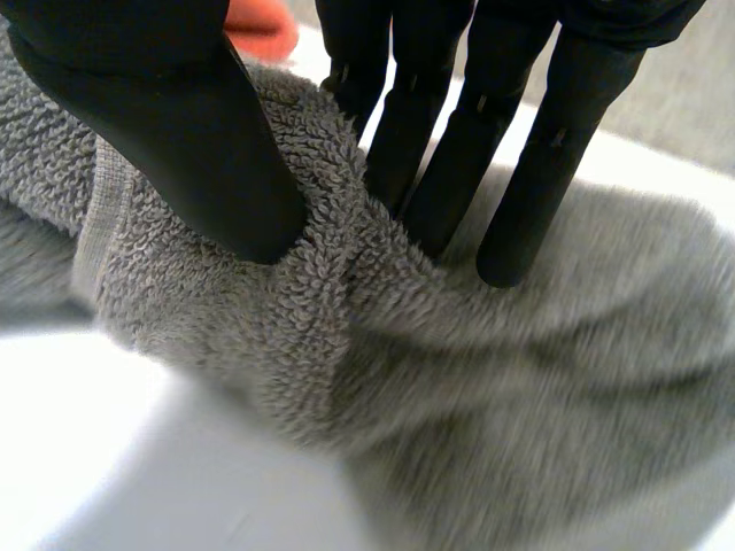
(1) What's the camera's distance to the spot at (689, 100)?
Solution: 53.2 centimetres
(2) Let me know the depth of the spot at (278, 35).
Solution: 40.3 centimetres
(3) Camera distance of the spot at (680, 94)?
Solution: 53.3 centimetres
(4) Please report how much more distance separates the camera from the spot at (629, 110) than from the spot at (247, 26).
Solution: 16.7 centimetres
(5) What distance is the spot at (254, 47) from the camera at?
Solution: 40.6 centimetres
